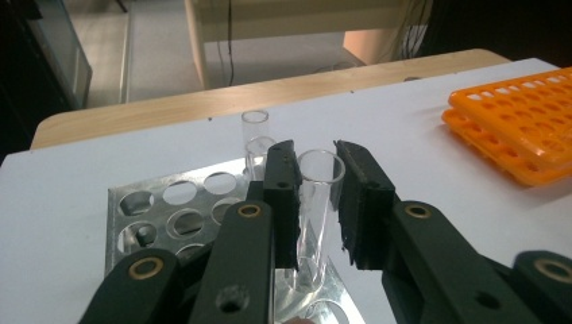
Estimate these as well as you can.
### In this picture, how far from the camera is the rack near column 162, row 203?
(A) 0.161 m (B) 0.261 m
A

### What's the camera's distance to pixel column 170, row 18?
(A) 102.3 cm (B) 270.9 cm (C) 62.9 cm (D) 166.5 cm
B

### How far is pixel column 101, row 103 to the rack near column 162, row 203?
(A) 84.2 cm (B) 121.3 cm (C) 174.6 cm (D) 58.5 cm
C

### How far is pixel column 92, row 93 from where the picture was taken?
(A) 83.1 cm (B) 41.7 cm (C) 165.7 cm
C

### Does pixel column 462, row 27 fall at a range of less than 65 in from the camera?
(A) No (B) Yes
B

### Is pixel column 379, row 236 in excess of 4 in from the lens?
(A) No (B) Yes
A

